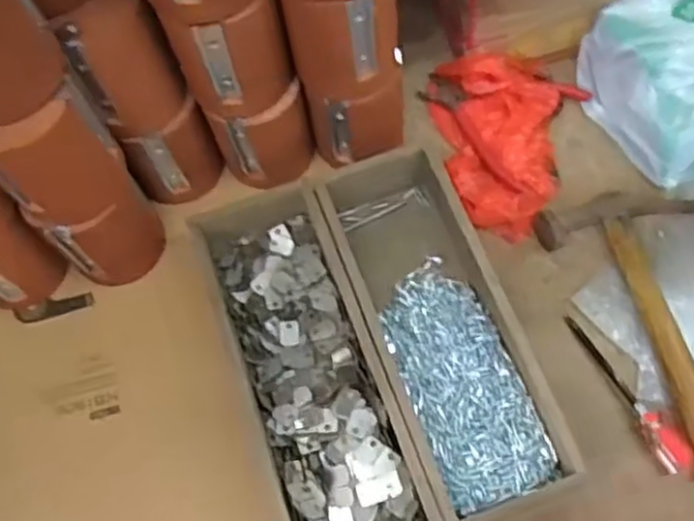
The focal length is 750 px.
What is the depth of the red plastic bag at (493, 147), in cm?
66.4
